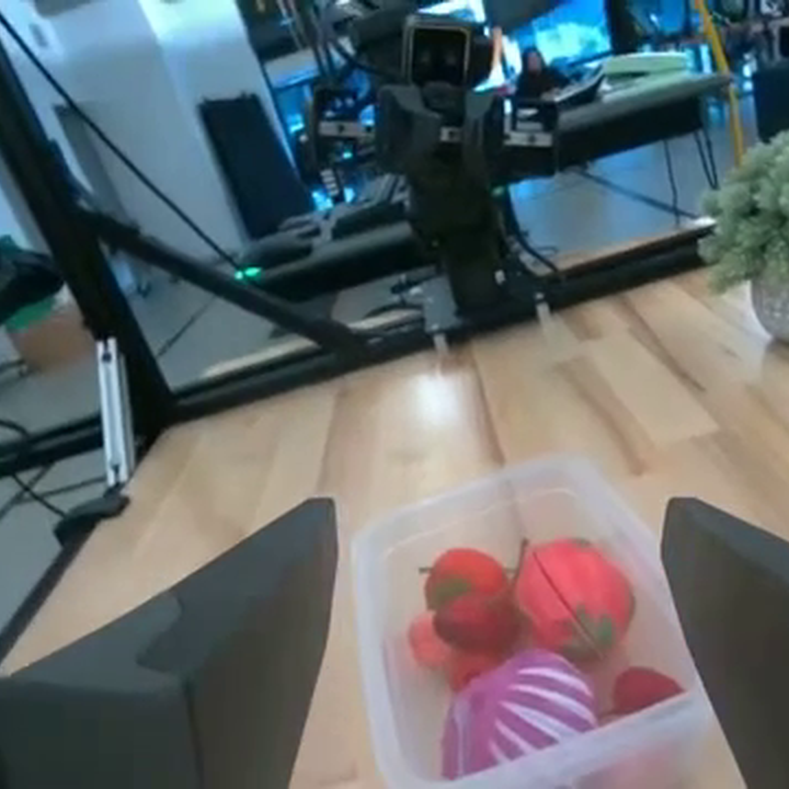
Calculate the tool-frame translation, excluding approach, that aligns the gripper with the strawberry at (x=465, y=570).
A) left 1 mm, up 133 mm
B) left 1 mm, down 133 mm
B

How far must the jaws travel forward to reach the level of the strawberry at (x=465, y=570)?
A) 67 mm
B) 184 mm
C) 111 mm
B

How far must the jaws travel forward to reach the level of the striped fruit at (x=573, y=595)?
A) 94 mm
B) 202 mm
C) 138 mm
C

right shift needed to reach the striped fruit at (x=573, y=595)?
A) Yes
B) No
A

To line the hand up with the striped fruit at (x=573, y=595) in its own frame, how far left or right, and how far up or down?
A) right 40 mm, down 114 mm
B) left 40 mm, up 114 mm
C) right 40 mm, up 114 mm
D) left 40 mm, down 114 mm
A

